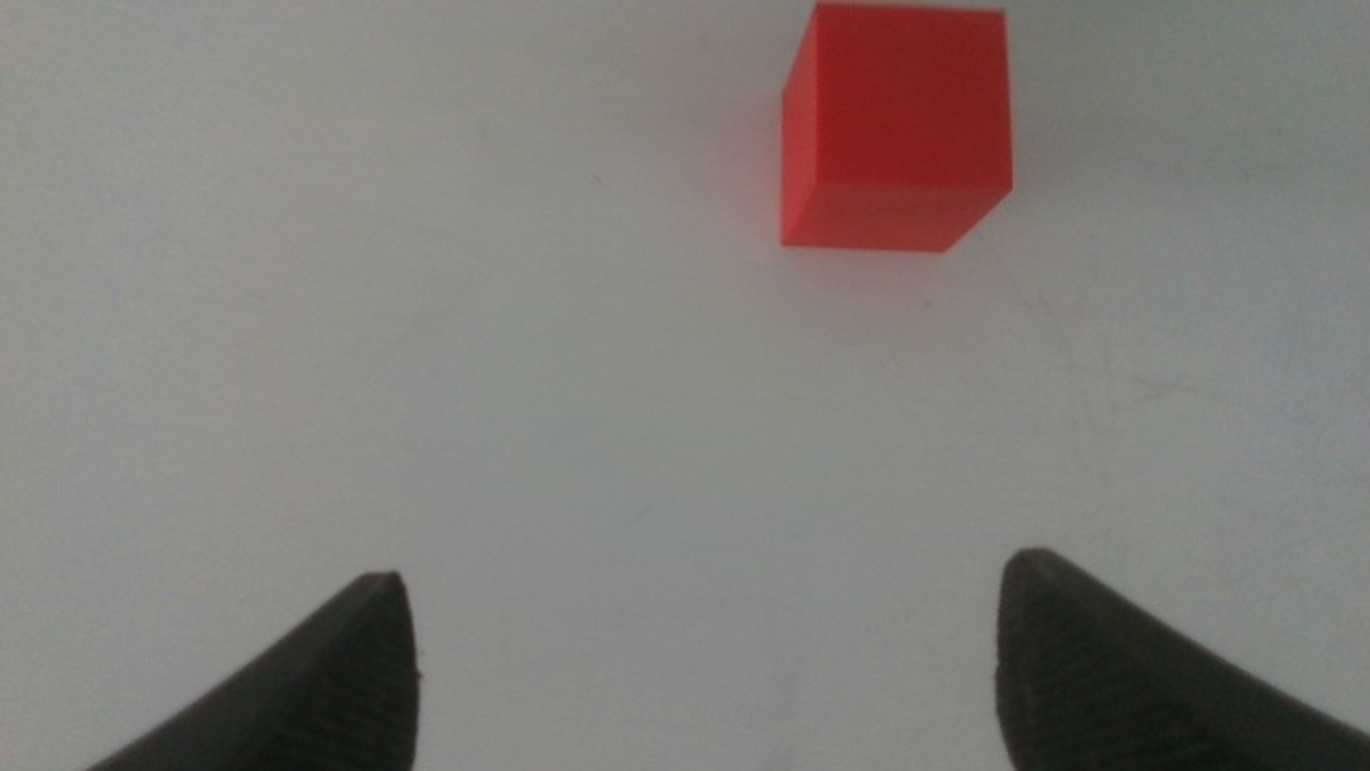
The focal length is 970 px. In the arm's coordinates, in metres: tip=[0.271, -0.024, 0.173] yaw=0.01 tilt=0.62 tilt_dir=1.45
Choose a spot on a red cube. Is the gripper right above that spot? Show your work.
Red cube: pixel (893, 125)
Where the gripper would land: (665, 619)
Error right in the picture ≈ 0.056 m
Error up in the picture ≈ 0.114 m
Picture right, in the arm's axes = (cos(yaw), sin(yaw)) = (cos(0.01), sin(0.01)) = (1.000, 0.010)
Picture up, in the arm's axes = (-sin(yaw), cos(yaw)) = (-0.010, 1.000)
Move = error right × picture right + error up × picture up = 0.056 × (1.000, 0.010) + 0.114 × (-0.010, 1.000) = (0.055, 0.115) m
New position = tip + move = (0.271, -0.024) + (0.055, 0.115) = (0.326, 0.091) m
Length of the move = √(0.055² + 0.115²) = 0.127 m
Lined up (within 0.02 m)? 0.127 ≥ 0.02, so no
